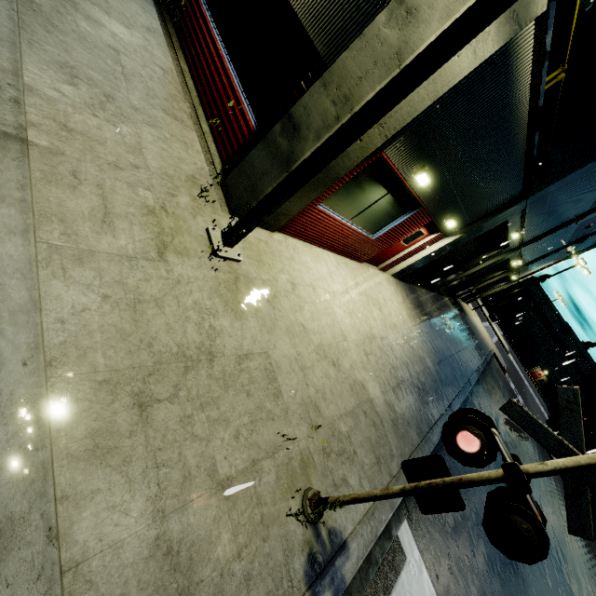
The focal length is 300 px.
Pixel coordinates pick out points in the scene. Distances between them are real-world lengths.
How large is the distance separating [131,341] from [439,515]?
708cm

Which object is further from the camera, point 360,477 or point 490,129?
point 490,129

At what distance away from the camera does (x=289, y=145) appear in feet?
15.6

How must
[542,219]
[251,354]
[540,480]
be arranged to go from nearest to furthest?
[251,354] → [542,219] → [540,480]

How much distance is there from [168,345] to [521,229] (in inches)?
592

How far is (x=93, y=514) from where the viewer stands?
2.08 metres

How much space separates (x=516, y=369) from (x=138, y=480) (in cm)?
5594

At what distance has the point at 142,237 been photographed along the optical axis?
139 inches

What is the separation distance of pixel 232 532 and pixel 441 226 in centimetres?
975

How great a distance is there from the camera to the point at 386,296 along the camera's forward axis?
33.0ft

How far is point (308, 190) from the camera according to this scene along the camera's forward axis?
17.3ft

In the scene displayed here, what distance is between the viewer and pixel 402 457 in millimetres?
5738

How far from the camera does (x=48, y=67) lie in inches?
145

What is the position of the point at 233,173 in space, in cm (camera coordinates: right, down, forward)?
(-120, -230, 550)

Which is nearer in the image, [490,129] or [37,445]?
[37,445]

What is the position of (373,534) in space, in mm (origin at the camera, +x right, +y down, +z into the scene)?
(1041, 3237, 4086)

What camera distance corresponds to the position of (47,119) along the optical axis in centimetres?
331

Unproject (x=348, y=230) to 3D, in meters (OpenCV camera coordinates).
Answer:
(1.30, -1.73, 7.62)

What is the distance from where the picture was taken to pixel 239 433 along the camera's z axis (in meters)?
3.27

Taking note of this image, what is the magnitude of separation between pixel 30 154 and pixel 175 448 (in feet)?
10.6

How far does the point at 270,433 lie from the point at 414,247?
8.97 meters

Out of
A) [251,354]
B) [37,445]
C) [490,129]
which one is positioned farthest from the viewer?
[490,129]
